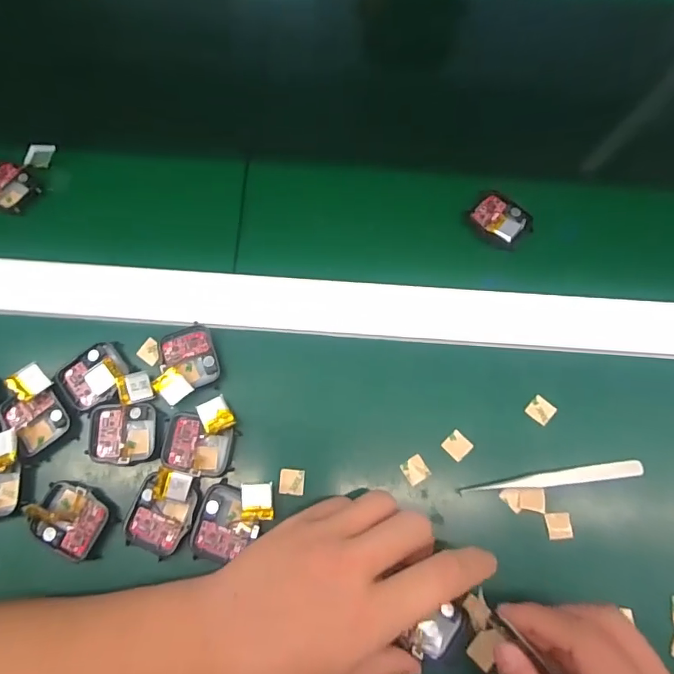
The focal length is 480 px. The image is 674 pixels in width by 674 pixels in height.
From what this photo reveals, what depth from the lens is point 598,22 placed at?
80.0cm

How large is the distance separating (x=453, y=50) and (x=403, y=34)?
0.330ft

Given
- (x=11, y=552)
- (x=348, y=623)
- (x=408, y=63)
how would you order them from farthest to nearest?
(x=408, y=63) → (x=11, y=552) → (x=348, y=623)

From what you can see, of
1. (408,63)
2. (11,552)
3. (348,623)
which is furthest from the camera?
(408,63)

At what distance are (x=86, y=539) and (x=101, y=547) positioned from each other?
0.013m

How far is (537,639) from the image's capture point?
25.8 centimetres

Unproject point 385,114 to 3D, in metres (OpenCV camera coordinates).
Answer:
(0.095, -0.487, 1.054)

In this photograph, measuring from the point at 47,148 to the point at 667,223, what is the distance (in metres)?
0.967

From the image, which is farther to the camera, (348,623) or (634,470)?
(634,470)

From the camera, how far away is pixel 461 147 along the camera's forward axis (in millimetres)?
1040

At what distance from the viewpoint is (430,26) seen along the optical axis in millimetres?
917

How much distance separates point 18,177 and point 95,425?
0.208 meters

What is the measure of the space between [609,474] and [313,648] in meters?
0.221

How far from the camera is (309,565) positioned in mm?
236

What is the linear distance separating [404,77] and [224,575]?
3.305 feet

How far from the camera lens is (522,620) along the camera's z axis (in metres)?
0.264

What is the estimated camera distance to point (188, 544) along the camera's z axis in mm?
285

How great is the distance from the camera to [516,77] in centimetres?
92.1

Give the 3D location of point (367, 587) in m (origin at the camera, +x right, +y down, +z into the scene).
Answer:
(0.012, 0.119, 0.233)

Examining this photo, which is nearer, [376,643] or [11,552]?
[376,643]

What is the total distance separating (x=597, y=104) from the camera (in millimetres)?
865

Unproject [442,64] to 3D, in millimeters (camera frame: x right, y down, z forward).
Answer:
(196, -538, 964)
